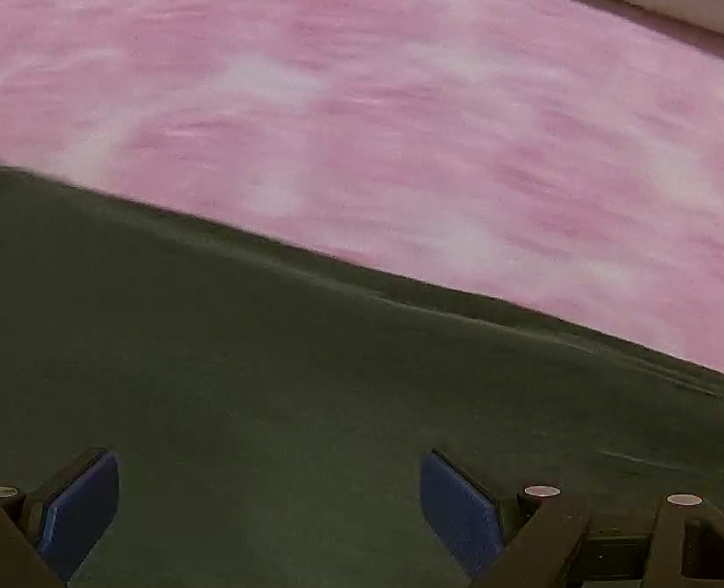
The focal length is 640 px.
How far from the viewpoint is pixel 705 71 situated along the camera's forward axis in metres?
0.436

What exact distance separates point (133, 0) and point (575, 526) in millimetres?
566

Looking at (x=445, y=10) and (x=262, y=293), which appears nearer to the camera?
(x=262, y=293)

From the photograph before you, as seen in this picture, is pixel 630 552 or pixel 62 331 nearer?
pixel 630 552

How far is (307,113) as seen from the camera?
1.379 feet

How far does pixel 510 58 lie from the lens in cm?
44.3

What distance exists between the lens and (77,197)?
0.387 metres

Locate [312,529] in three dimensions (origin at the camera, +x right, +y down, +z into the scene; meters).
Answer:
(-0.020, 0.105, 0.274)

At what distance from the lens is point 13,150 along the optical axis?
1.377ft

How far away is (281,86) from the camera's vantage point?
436 millimetres

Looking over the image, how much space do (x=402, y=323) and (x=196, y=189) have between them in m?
0.158

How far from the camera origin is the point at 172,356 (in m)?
0.324

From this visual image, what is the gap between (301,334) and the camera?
13.02 inches

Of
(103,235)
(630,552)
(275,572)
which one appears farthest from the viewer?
(103,235)

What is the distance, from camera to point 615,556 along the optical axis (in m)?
0.085

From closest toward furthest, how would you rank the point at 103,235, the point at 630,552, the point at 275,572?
the point at 630,552 → the point at 275,572 → the point at 103,235

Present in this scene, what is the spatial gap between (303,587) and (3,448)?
0.175 meters

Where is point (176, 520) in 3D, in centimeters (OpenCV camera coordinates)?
(-8.4, 10.6, 27.8)

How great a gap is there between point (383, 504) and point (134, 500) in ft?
0.388

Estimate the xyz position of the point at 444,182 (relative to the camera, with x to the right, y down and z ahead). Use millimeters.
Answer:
(51, -67, 386)

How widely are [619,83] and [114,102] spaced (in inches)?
14.67

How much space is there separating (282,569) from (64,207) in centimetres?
26.7

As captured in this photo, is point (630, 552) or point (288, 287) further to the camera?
point (288, 287)
